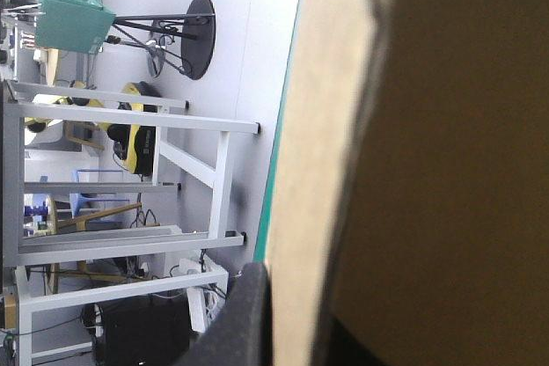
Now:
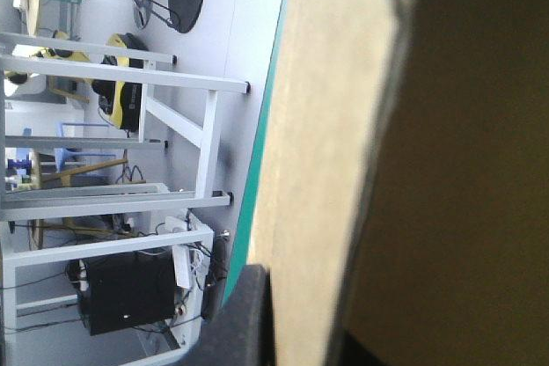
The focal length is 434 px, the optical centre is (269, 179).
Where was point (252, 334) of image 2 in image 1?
on the gripper
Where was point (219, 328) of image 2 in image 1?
on the gripper
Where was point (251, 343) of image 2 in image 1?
on the gripper
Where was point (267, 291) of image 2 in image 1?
on the gripper
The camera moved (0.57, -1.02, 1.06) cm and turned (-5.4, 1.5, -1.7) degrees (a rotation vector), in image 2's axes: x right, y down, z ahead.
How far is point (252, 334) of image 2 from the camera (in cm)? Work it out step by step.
Same point in image 1: it moves with the camera, so can't triangulate
Depth ≈ 8.1 cm
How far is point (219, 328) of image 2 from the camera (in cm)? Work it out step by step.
Same point in image 1: it moves with the camera, so can't triangulate
Depth ≈ 8.4 cm
